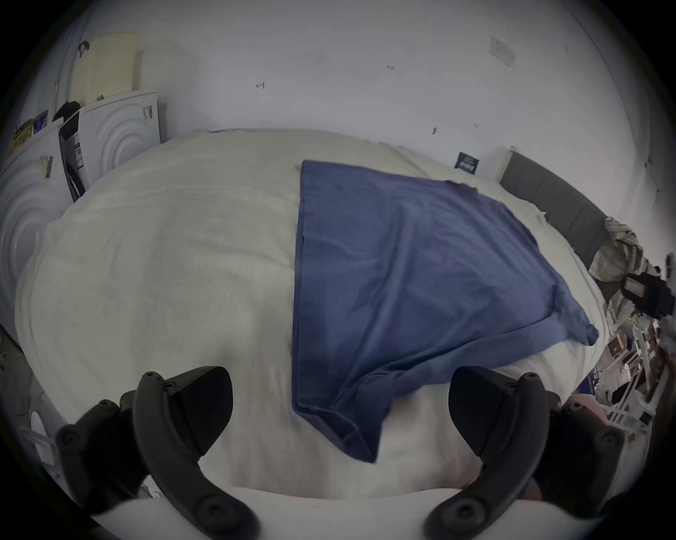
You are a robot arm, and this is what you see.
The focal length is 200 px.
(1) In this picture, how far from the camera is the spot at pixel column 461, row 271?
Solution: 9.0 in.
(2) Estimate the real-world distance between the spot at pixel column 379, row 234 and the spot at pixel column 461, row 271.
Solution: 4.6 in.
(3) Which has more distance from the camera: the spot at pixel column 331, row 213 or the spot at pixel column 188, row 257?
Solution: The spot at pixel column 331, row 213.
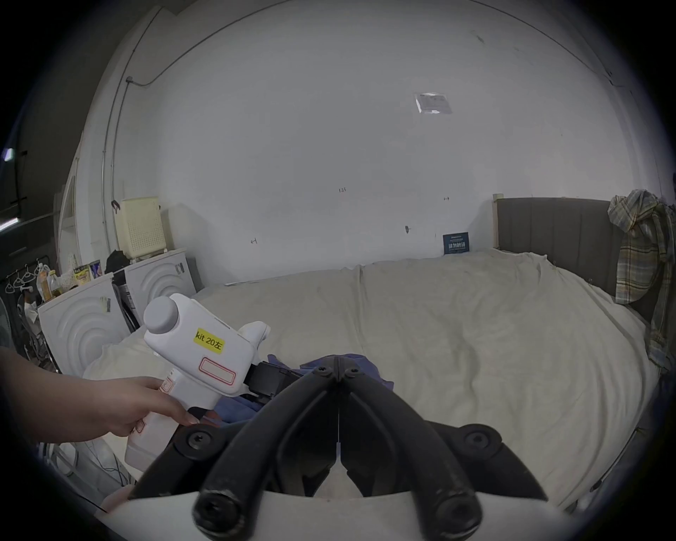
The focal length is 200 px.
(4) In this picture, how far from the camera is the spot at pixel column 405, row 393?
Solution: 11.5 in.
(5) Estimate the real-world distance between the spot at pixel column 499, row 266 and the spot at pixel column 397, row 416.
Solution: 36.8 in.
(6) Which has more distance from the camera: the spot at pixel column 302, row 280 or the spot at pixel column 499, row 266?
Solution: The spot at pixel column 302, row 280.
